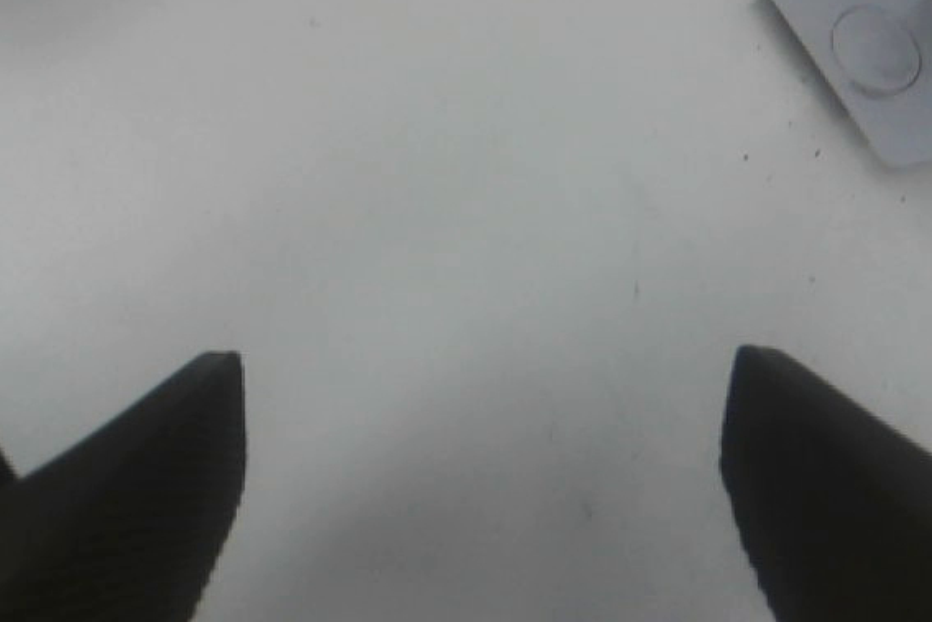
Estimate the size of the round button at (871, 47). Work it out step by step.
True size ≈ 3.5 cm
Opposite edges: (844, 11), (903, 89)
Size in the image = √((903 - 844)² + (89 - 11)²) = 98 px
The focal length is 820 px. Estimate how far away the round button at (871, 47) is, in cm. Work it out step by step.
Distance from the camera = focal length × true size / size in the image = 820 × 3.5 / 98 = 29.3 cm
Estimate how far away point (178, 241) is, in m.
0.272
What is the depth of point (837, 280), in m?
0.337
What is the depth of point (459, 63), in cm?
31.0
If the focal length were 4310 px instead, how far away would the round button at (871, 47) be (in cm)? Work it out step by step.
Distance from the camera = focal length × true size / size in the image = 4310 × 3.5 / 98 = 153.9 cm
